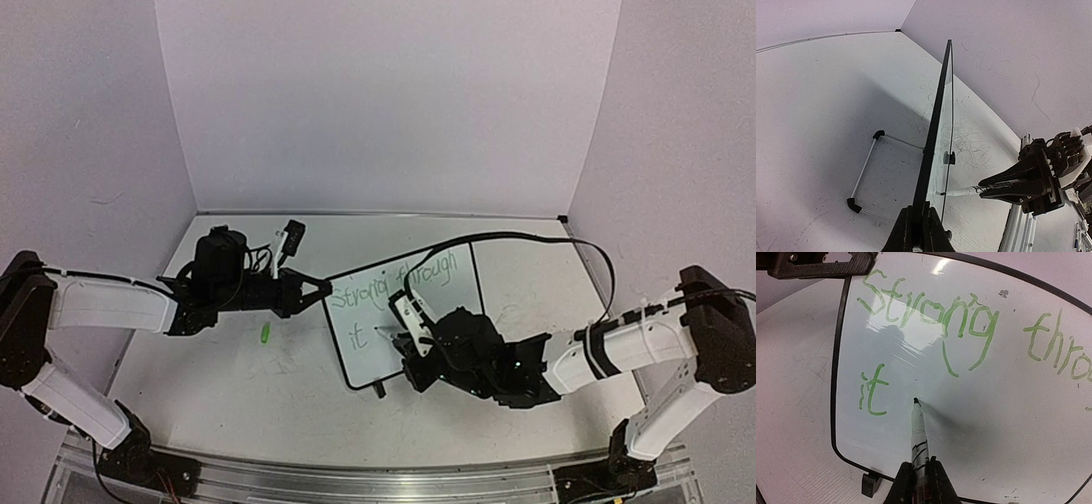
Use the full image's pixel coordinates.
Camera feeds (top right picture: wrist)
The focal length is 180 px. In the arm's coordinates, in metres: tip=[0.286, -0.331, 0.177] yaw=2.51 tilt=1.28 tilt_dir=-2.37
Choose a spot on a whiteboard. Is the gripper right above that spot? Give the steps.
Whiteboard: pixel (933, 142)
Going straight down, the gripper lands at: (860, 240)
Offset right in the image ≈ -0.003 m
Offset up in the image ≈ 0.038 m
Image right, in the arm's axes = (cos(yaw), sin(yaw)) = (cos(2.51), sin(2.51)) = (-0.807, 0.590)
Image up, in the arm's axes = (-sin(yaw), cos(yaw)) = (-0.590, -0.807)
Move = offset right · image right + offset up · image up = -0.003 · (-0.807, 0.590) + 0.038 · (-0.590, -0.807) = (-0.020, -0.032) m
Target = tip + move = (0.286, -0.331) + (-0.020, -0.032) = (0.266, -0.363) m
Distance to move = √((-0.020)² + (-0.032)²) = 0.038 m
Lined up (within 0.02 m)? 0.038 ≥ 0.02, so no
